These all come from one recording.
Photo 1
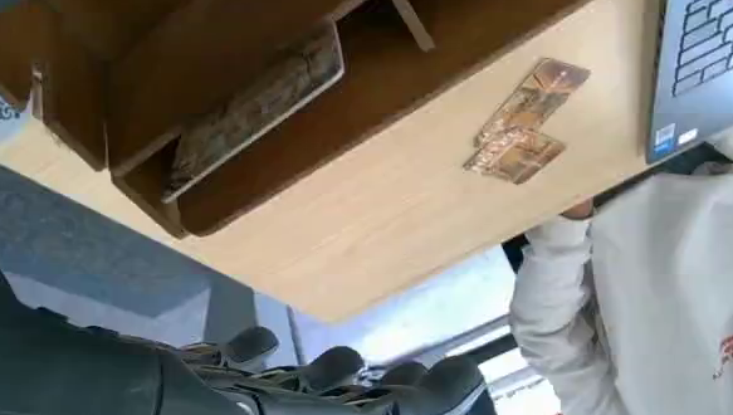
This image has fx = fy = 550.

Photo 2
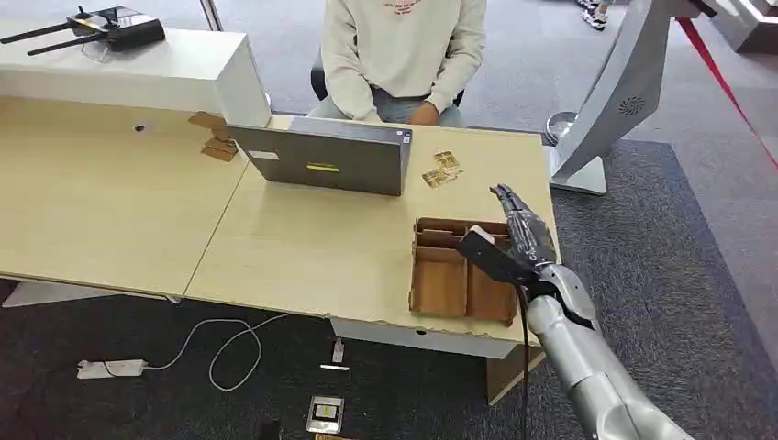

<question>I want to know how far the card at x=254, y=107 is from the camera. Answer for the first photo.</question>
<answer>13.8 cm.</answer>
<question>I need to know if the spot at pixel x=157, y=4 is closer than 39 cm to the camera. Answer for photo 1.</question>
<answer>Yes.</answer>
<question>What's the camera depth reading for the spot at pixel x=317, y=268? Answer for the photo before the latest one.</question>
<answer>53.4 cm.</answer>
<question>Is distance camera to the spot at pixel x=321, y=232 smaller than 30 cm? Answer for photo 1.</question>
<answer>No.</answer>
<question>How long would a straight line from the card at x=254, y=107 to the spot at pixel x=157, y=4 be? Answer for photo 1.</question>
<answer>8.0 cm.</answer>
